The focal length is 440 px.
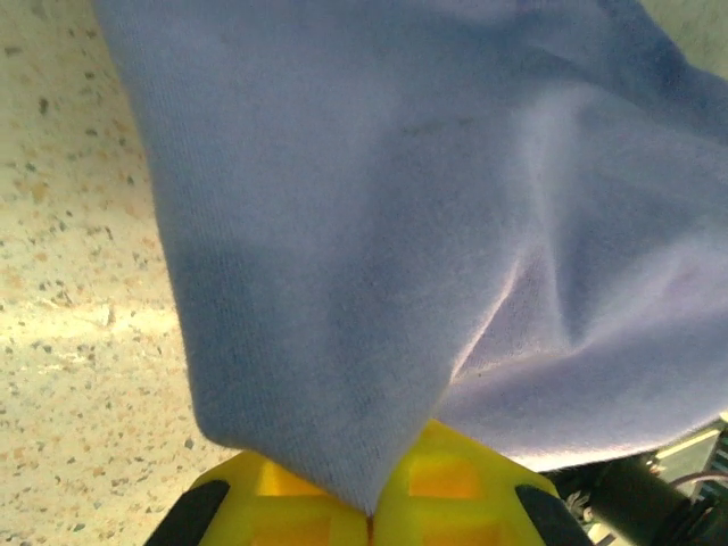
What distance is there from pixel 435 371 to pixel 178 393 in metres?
0.119

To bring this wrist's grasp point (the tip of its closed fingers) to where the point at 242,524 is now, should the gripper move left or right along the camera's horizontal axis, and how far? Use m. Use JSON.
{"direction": "left", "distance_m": 0.017}

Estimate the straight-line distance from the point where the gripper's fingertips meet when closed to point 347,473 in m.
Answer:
0.029

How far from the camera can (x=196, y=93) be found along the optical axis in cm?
10.8

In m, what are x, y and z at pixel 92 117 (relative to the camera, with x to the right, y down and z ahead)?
(-0.081, -0.046, 0.130)

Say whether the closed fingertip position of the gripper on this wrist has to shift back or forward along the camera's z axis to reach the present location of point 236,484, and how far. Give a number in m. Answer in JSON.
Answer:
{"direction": "back", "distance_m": 0.031}

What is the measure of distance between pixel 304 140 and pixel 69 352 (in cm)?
10.6

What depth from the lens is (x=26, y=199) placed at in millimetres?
128

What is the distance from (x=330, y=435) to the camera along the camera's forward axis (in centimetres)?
7.4

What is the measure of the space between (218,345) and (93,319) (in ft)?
0.305

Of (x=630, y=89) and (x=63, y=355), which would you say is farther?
(x=630, y=89)

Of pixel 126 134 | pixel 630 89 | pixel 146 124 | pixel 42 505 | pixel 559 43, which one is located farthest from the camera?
pixel 630 89

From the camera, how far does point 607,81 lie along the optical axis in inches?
8.71

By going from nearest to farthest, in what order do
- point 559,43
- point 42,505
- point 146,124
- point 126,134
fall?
point 146,124, point 126,134, point 42,505, point 559,43

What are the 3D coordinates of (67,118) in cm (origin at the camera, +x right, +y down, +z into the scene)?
(-8.6, -4.5, 12.7)

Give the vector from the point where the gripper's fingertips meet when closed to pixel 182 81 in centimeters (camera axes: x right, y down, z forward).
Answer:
(-4.6, -8.1, 1.5)

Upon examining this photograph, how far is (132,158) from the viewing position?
0.455 ft

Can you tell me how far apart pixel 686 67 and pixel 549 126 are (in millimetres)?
132

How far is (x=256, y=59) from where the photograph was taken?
0.415 feet

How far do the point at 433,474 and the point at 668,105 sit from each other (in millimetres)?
263

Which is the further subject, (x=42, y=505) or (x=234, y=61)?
(x=42, y=505)

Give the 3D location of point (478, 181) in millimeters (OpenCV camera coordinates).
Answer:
(39, -31, 152)

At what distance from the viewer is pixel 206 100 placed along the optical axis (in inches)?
4.31

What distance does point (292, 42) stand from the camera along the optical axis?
13.6 centimetres

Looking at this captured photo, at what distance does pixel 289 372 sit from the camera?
7.9 centimetres

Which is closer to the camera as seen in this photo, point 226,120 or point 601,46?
point 226,120
